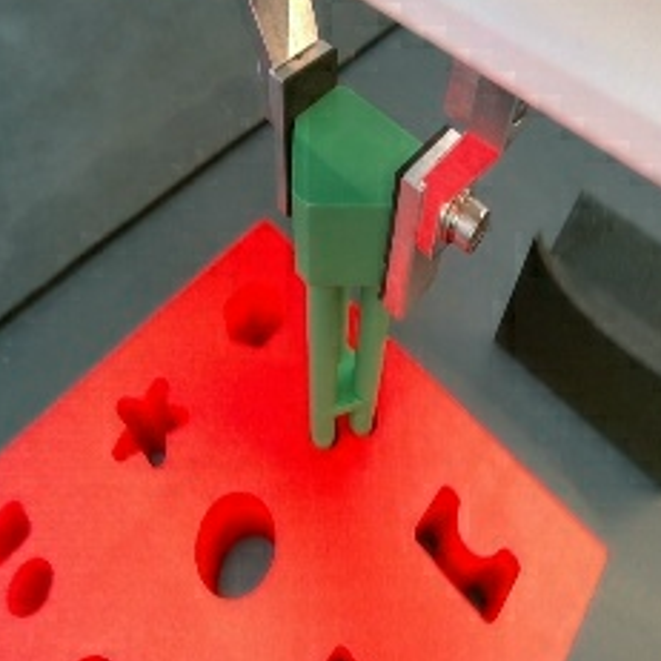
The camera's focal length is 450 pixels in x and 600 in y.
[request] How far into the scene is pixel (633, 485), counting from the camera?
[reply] 258 millimeters.
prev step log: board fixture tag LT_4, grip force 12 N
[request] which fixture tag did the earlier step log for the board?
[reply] LT_4
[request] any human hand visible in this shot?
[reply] No, none visible
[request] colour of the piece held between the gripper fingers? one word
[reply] Green
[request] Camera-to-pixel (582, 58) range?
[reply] 62 millimeters.
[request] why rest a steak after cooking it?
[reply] Resting lets the juices redistribute so less runs out when you cut it.
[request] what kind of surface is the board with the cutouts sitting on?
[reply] A flat dark grey surface
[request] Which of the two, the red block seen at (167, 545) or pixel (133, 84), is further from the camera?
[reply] Pixel (133, 84).
